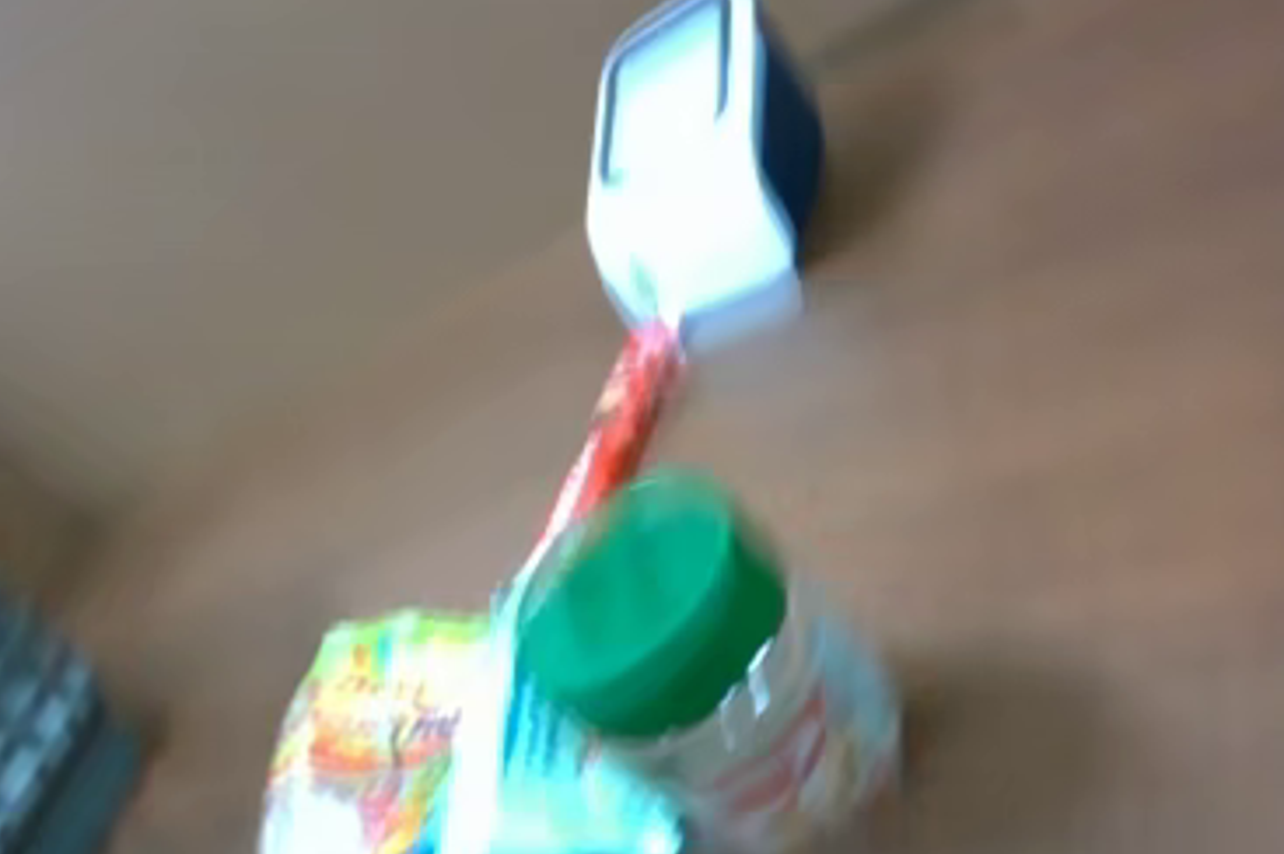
[request] How wide does the jar measure? [cm] Just the number.
[reply] 5.6
[request] What is the longest measurement of the jar? [cm] Just the number.
[reply] 9.8
